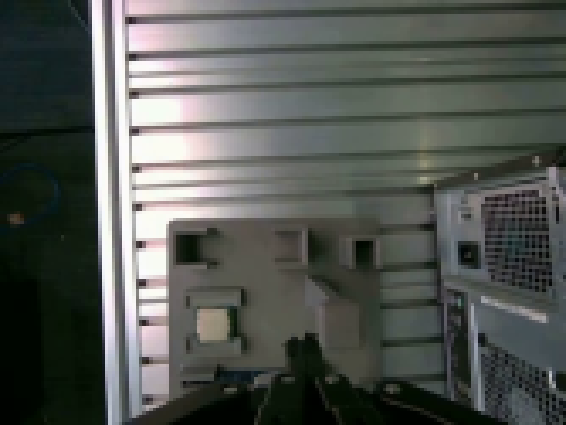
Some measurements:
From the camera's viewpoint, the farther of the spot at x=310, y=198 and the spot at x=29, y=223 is the spot at x=29, y=223.
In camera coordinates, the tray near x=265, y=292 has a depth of 35.9cm.
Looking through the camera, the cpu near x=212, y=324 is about 34.3cm away.
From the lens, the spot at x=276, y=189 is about 37.0cm away.
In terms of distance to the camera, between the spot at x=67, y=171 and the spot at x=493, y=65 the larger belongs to the spot at x=67, y=171.
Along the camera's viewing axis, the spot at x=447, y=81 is 38.1cm out.
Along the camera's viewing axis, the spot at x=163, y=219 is 36.5cm out.
